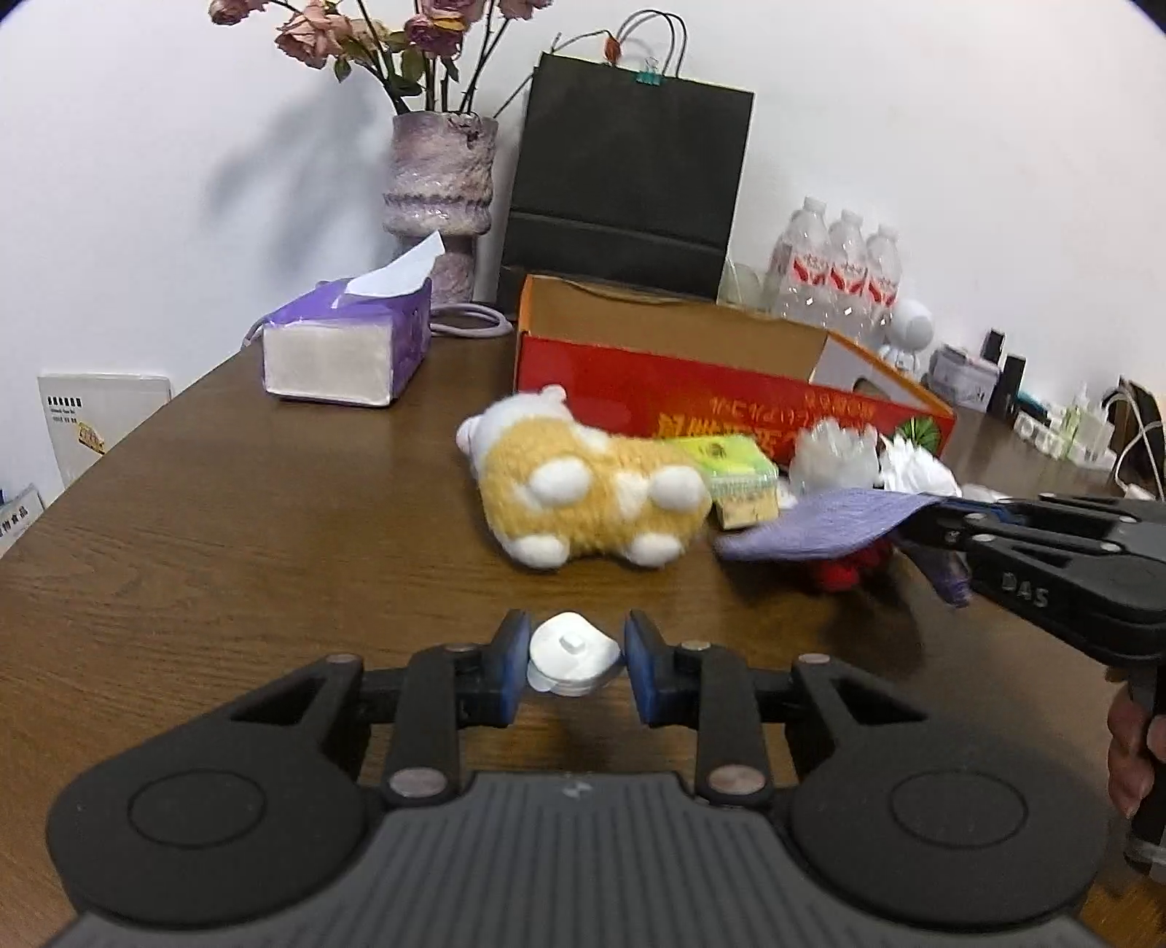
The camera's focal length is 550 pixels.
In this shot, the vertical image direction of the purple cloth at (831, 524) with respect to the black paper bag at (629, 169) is down.
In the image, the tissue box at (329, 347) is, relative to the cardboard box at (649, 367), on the left.
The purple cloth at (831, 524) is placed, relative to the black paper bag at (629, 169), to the right in this shot.
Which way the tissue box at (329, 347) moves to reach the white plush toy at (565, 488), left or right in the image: right.
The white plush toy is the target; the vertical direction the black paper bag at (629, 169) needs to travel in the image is down.
